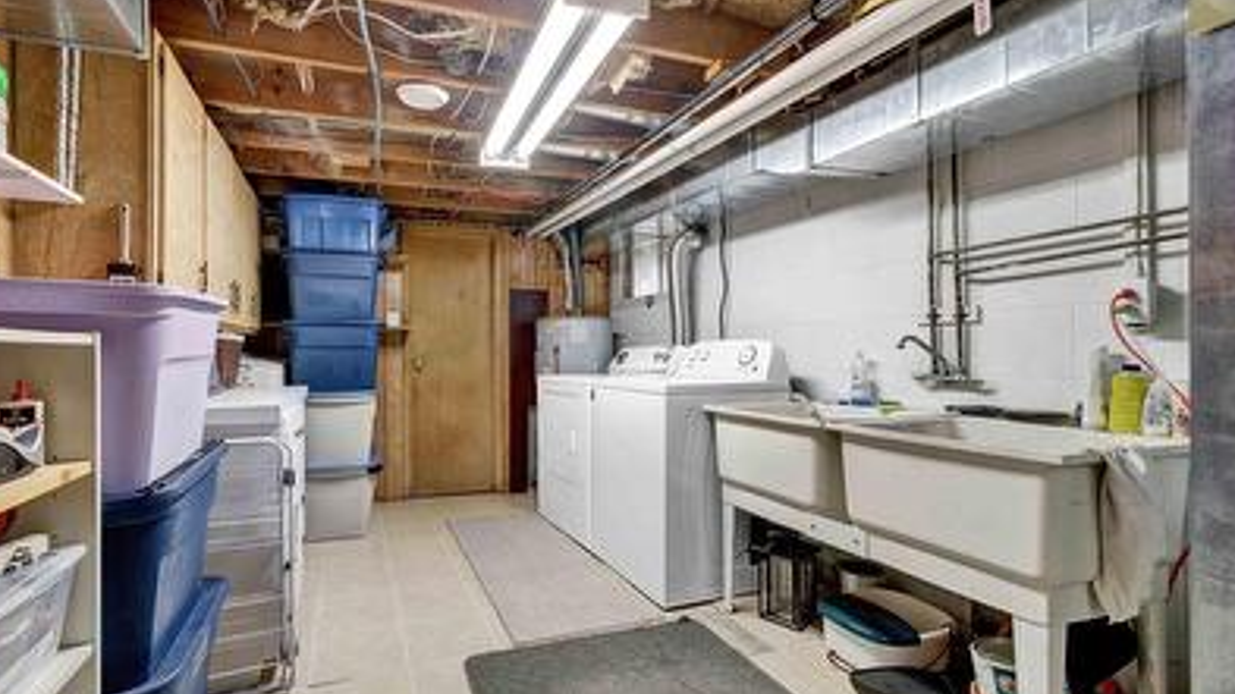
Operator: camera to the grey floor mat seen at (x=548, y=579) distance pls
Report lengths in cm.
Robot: The depth is 244.1 centimeters.
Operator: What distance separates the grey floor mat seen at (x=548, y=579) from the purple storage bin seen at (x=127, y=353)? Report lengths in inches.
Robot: It's about 65.1 inches.
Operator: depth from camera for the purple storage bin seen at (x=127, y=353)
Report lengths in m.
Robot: Roughly 1.176 meters from the viewpoint.
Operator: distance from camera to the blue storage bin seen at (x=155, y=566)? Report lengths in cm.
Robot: It's roughly 123.9 centimeters from the lens.
